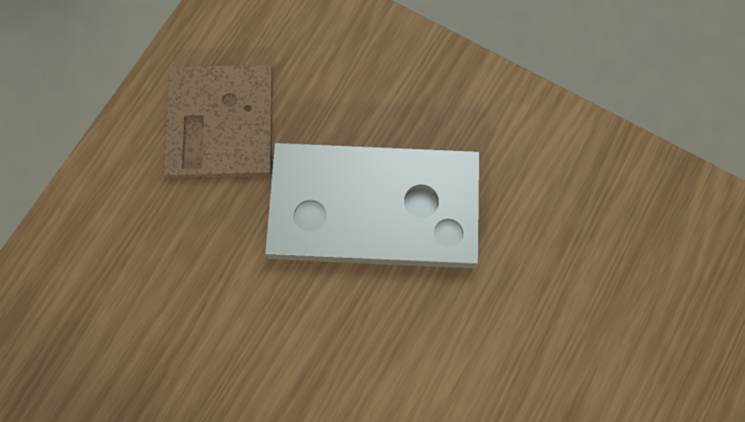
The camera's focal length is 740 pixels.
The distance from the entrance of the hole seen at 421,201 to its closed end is 1.7 cm.
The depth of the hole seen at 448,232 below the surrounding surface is 0.8 cm.
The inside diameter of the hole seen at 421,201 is 3.5 cm.
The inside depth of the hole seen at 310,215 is 0.6 cm.
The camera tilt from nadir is 15 deg.
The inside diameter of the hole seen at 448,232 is 2.9 cm.
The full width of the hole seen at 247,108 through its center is 0.8 cm.
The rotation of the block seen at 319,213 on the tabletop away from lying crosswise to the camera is 3 deg.
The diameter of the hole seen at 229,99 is 1.6 cm.
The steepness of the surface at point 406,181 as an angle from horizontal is 0 deg.
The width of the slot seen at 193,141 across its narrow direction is 2.1 cm.
